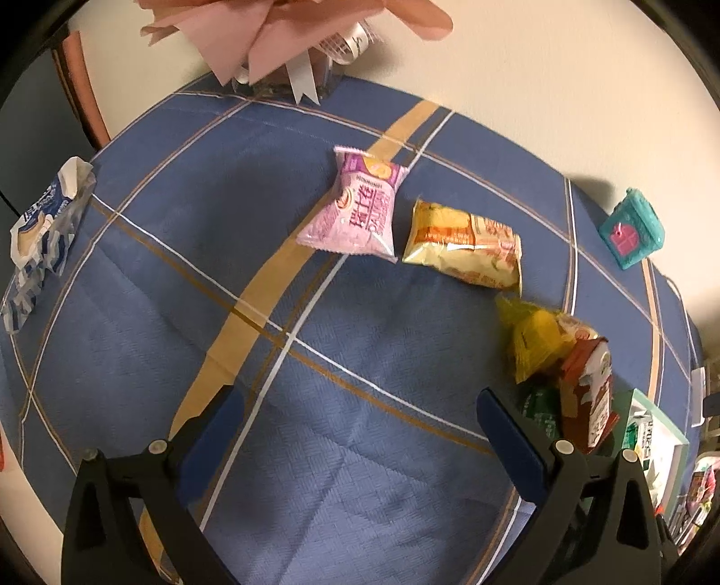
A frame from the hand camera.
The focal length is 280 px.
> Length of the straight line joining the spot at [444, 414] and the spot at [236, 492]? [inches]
5.5 in
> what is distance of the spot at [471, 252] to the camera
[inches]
6.7 in
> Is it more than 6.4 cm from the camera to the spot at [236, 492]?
yes
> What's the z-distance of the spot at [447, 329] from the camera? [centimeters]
18.3 cm
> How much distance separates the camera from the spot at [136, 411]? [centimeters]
13.4 cm
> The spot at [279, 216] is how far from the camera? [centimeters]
20.0 cm
